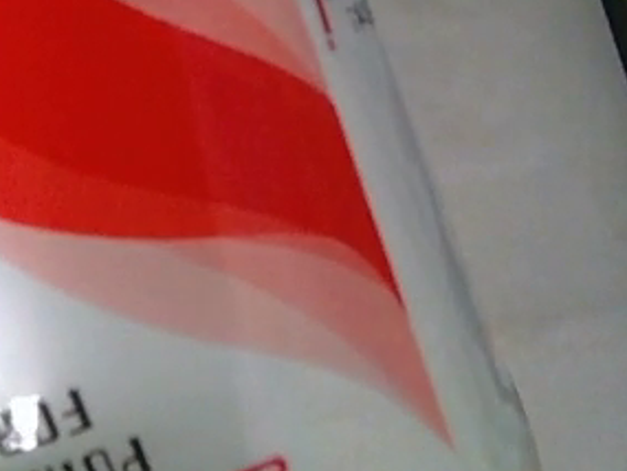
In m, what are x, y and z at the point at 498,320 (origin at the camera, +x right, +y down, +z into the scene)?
(0.073, 0.034, 0.371)

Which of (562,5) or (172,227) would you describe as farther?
(562,5)

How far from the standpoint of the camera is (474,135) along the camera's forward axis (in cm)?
39.2

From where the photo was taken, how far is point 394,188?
0.068m

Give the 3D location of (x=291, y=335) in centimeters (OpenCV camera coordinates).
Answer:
(-0.2, 0.7, 5.9)

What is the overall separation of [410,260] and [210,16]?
0.078 ft

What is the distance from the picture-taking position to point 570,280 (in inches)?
14.53

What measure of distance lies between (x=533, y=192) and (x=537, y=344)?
6.3 cm

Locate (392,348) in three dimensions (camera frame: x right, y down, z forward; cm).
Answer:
(0.5, 0.8, 6.4)

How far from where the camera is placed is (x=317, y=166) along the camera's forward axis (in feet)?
0.202

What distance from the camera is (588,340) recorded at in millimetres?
362

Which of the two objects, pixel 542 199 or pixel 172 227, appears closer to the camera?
pixel 172 227

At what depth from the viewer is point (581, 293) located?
367 mm

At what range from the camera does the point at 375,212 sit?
65 millimetres

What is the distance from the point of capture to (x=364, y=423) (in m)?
0.062

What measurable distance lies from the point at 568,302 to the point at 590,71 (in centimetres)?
10.0

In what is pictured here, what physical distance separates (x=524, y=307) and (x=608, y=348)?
0.111 ft

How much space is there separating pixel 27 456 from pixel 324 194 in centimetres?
2.6

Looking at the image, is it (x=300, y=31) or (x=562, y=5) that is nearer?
(x=300, y=31)

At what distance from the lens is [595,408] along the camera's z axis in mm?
356

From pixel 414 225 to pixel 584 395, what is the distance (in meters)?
0.311
